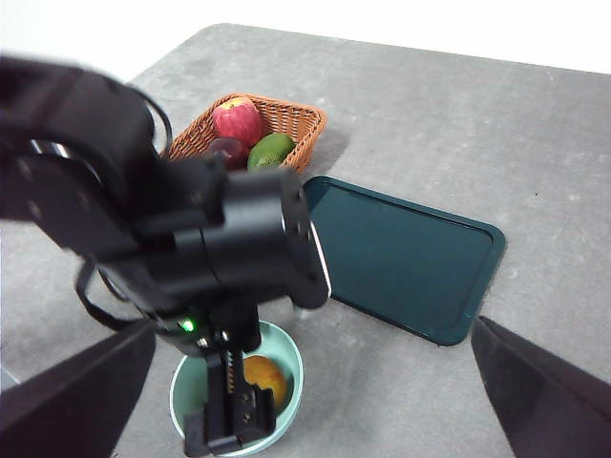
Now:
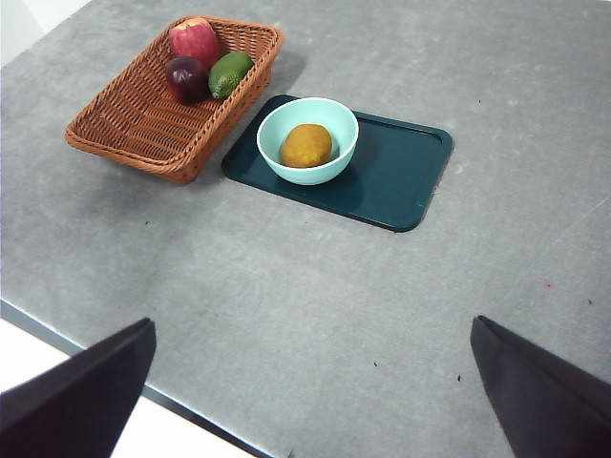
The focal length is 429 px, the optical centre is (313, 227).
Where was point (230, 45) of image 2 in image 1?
[273, 123]
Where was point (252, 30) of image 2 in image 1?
[295, 110]
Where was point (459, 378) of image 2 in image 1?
out of view
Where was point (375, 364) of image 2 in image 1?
out of view
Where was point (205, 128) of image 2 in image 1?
hidden
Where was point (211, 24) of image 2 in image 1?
[255, 103]
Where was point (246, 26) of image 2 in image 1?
[290, 106]
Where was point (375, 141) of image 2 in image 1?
[419, 234]
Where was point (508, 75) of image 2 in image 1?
[568, 166]
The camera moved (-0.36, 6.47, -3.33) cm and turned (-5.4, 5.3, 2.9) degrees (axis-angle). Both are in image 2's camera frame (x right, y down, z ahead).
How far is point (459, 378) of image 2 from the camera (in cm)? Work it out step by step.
In image 1: out of view, so can't triangulate
Depth ≈ 38.7 cm
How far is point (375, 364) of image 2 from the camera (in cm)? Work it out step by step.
In image 1: out of view, so can't triangulate
Depth ≈ 40.2 cm
